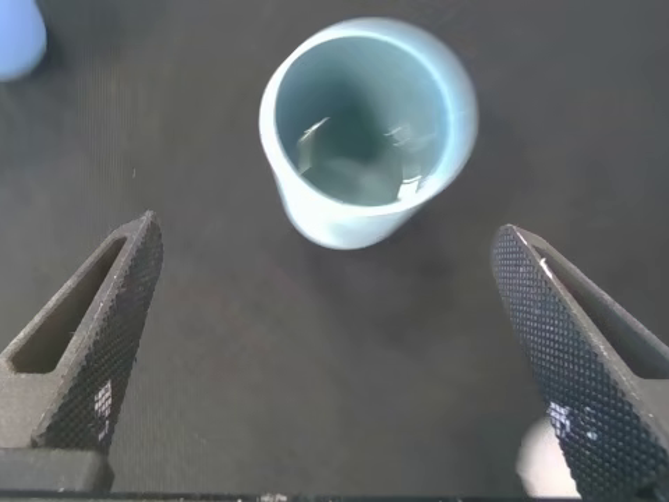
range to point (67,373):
0.075 metres
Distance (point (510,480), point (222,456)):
0.157 metres
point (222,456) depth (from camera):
0.244 metres
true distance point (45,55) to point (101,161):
0.083 metres
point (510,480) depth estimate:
0.250 metres
